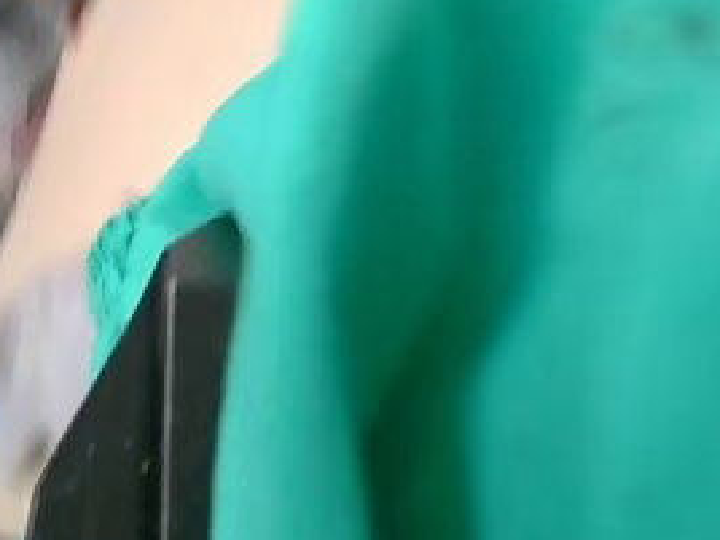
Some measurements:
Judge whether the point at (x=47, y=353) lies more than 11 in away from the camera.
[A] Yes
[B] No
A
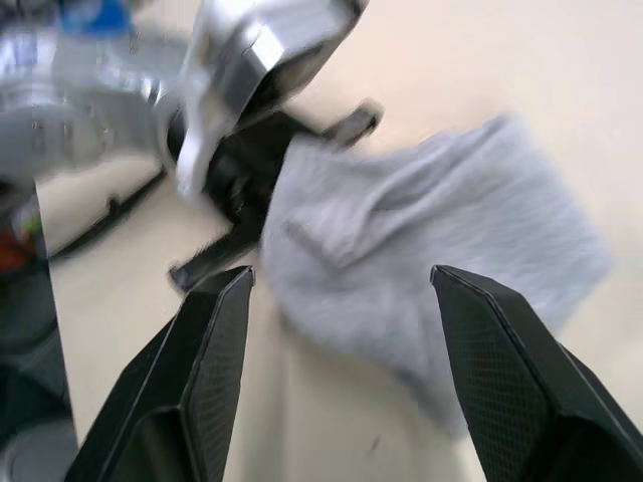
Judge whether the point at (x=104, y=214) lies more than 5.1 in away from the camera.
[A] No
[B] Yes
B
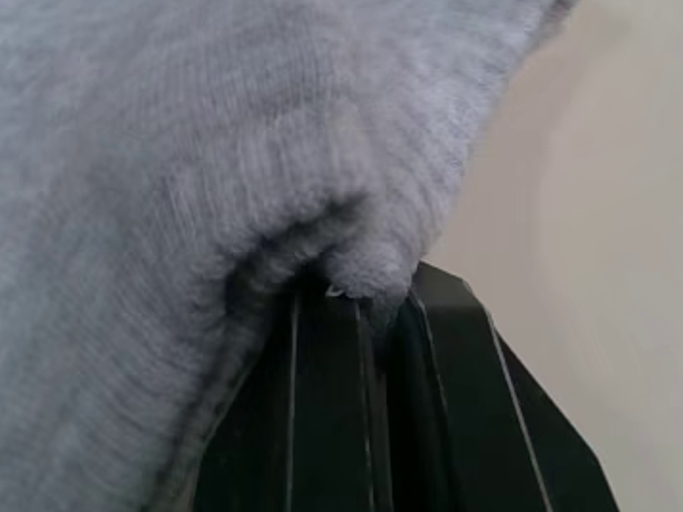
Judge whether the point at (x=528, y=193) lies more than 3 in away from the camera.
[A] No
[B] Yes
B
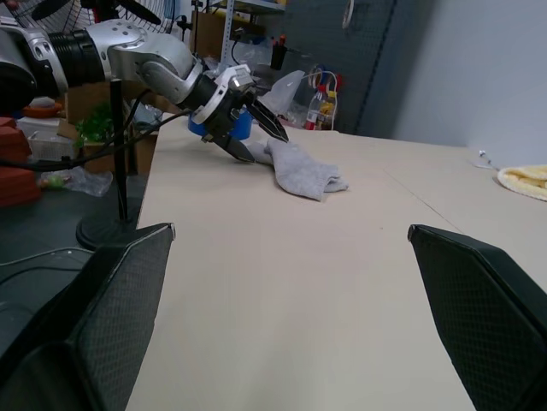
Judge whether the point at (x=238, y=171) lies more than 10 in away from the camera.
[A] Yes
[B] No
A
